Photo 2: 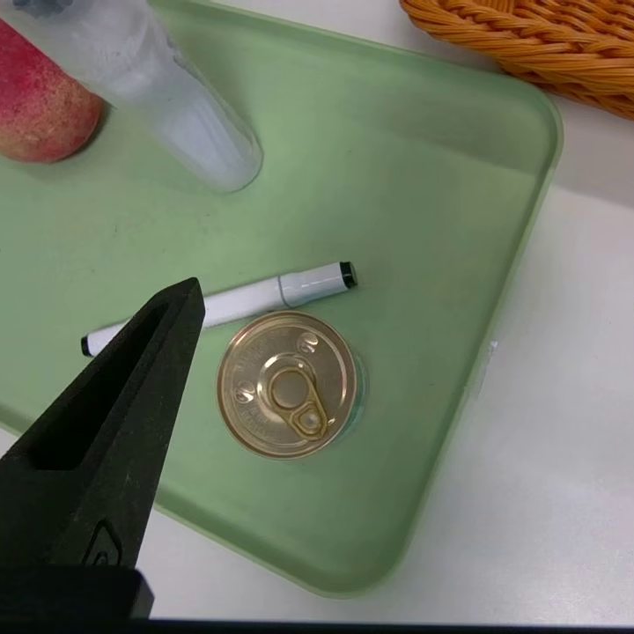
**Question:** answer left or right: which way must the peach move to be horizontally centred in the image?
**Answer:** right

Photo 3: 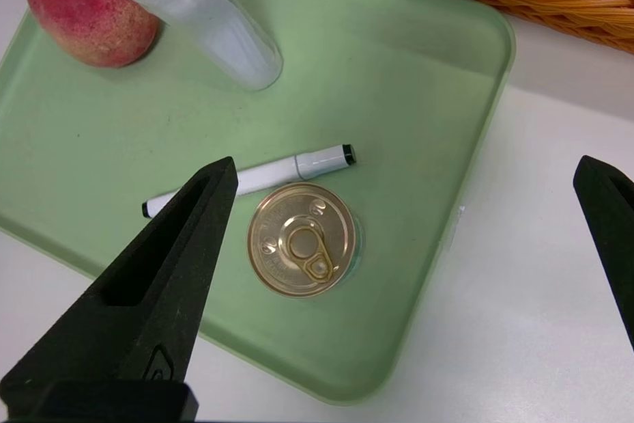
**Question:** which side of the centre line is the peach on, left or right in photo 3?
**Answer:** left

